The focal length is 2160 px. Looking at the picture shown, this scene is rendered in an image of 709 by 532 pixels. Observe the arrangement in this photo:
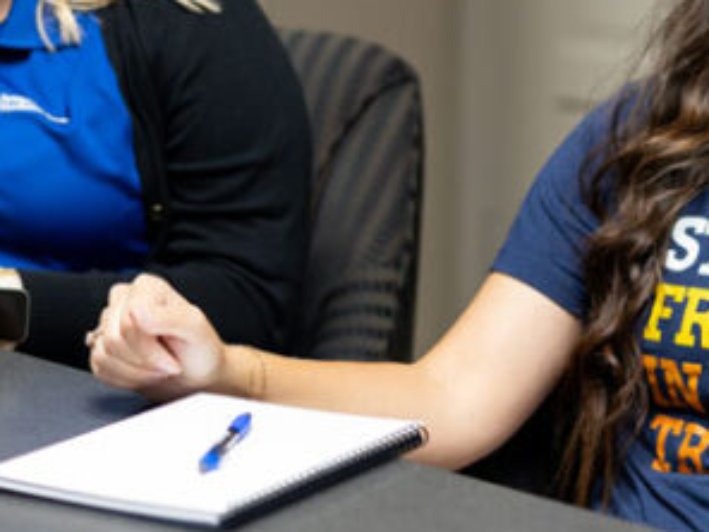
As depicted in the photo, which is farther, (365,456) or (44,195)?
(44,195)

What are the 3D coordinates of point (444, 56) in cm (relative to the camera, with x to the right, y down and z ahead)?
(17, -39, 401)

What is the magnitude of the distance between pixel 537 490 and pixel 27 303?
475 mm

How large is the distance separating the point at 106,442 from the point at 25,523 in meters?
0.16

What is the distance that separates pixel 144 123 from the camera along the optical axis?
2115 millimetres

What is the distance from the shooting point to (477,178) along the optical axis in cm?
401

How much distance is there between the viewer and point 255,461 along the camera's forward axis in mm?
1493

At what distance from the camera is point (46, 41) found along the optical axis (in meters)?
2.12

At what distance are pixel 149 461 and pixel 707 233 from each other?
54 cm

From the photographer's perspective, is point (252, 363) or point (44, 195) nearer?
point (252, 363)

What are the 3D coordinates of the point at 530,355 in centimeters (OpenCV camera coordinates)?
(15, 8, 186)

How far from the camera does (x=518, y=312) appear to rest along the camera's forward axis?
1864 mm

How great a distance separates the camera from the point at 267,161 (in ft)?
6.98

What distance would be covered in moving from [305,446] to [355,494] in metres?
0.07

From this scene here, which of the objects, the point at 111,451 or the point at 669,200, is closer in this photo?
the point at 111,451

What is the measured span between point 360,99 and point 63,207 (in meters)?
0.36

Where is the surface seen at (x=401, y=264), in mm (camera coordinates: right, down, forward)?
(48, -1, 2236)

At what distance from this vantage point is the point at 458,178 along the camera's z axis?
158 inches

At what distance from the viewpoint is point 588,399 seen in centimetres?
185

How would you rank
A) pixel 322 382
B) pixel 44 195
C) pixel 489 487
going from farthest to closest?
pixel 44 195, pixel 322 382, pixel 489 487

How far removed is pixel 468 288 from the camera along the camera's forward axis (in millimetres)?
4063

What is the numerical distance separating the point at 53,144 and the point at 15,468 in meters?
0.68

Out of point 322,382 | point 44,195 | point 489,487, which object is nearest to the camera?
point 489,487
